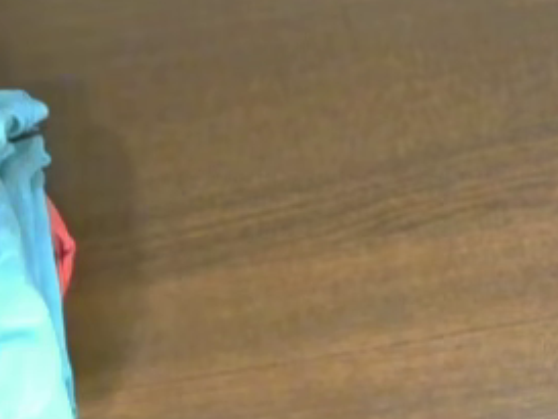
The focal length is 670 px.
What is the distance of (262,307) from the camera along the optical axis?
0.370 m

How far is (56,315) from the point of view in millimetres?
324

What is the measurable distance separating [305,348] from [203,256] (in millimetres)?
77

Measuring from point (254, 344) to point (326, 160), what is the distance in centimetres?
11.7

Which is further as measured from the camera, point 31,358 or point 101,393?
point 101,393

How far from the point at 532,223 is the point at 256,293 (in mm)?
161

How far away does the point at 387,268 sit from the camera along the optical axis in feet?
1.237

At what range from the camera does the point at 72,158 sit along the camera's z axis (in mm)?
410

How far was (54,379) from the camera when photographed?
1.031 feet

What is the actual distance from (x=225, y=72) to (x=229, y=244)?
0.392 ft

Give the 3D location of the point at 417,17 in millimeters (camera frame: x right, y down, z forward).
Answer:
(94, -131, 446)

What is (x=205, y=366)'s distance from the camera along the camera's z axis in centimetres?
35.9

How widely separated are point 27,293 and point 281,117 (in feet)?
0.618

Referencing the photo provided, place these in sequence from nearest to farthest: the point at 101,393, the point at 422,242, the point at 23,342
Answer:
the point at 23,342, the point at 101,393, the point at 422,242

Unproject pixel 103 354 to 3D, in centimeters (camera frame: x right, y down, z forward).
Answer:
(-9.5, 7.8, 36.3)

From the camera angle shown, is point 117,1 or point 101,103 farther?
point 117,1

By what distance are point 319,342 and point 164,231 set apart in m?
0.109

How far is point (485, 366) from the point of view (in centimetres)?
35.6

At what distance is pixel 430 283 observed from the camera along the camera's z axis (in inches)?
14.70

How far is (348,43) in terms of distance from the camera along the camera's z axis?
43.9 cm

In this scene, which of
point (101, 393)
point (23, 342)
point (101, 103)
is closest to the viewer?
point (23, 342)

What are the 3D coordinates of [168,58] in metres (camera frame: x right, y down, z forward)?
(-0.075, -0.102, 0.439)
